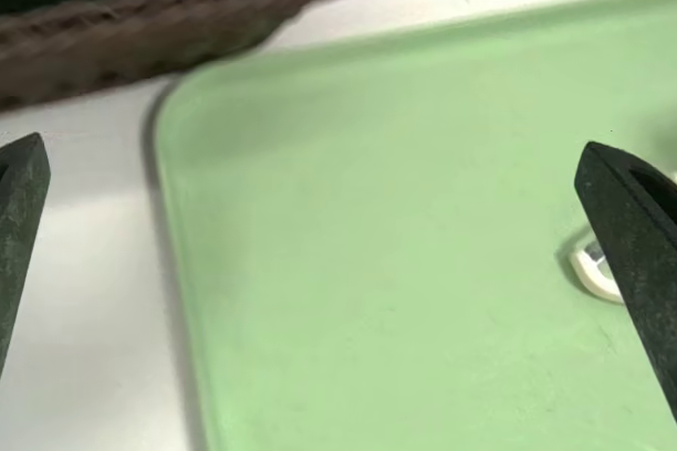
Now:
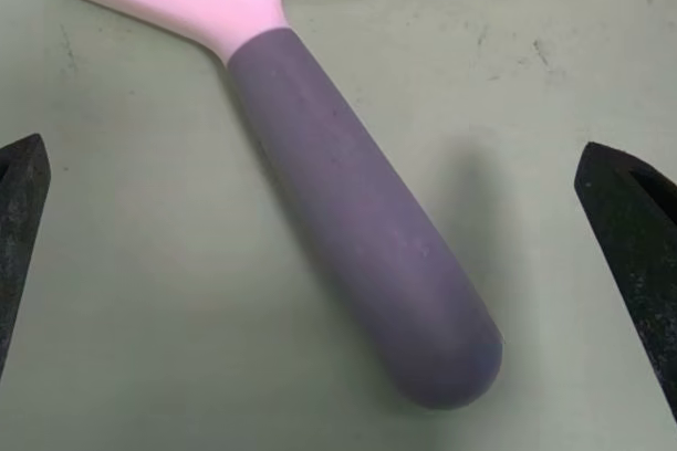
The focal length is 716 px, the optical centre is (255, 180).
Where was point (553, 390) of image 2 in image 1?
out of view
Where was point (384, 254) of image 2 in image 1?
out of view
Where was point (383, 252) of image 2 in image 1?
out of view
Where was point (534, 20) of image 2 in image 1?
out of view
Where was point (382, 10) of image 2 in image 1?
out of view
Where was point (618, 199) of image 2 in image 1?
on the gripper
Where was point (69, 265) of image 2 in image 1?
out of view
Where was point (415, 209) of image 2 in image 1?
out of view
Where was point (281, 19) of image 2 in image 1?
out of view
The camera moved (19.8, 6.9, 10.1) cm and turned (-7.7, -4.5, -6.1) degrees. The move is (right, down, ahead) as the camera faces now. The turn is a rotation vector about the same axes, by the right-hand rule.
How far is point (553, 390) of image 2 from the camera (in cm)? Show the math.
Same point in image 1: out of view, so can't triangulate
Depth ≈ 14.9 cm
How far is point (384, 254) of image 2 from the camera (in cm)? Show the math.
Same point in image 1: out of view, so can't triangulate
Depth ≈ 13.8 cm
